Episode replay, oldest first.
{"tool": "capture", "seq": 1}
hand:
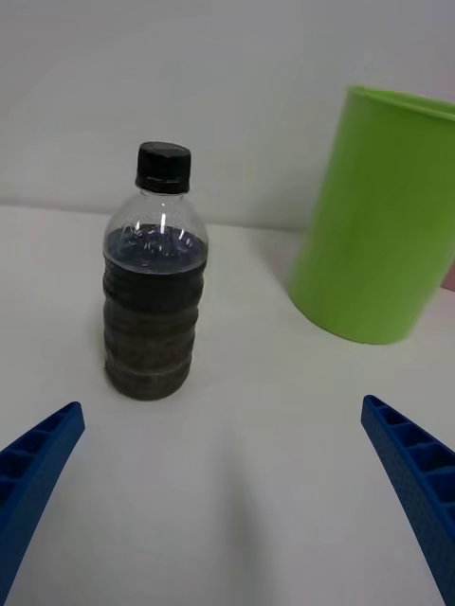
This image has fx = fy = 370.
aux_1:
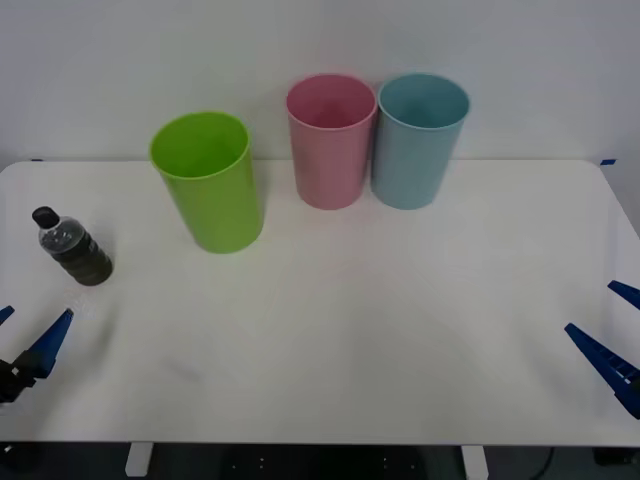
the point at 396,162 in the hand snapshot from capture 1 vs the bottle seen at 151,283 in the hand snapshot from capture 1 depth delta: 3in.
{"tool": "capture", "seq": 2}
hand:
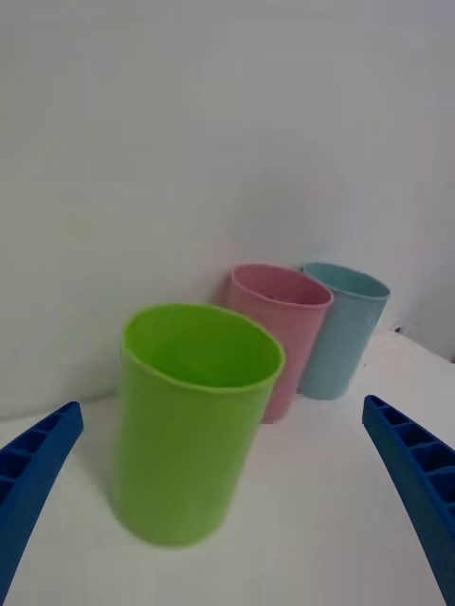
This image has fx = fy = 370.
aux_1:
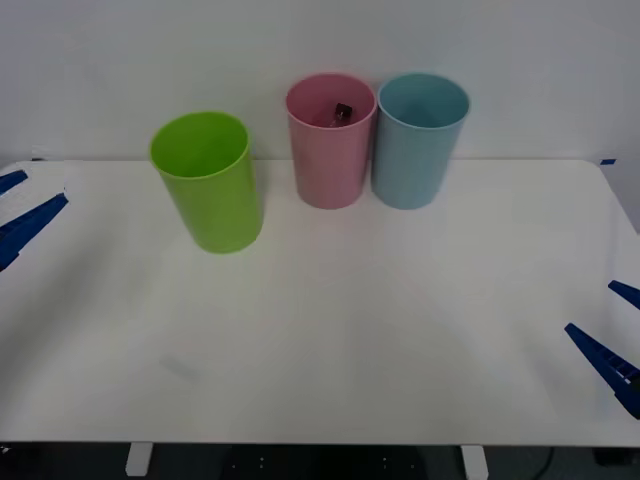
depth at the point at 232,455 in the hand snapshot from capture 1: 10in.
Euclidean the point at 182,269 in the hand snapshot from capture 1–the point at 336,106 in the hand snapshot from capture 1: 16in.
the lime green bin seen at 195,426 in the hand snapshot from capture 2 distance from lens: 13in.
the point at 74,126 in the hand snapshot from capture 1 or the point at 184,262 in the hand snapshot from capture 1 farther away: The point at 74,126 in the hand snapshot from capture 1.
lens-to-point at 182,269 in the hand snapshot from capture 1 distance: 9in.
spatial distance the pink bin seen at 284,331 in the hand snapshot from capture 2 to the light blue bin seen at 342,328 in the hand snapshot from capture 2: 6in.
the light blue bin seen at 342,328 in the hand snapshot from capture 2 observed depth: 25in.
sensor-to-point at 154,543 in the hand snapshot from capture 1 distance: 8in.
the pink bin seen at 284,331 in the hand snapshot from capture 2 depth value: 21in.
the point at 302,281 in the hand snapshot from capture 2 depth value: 25in.
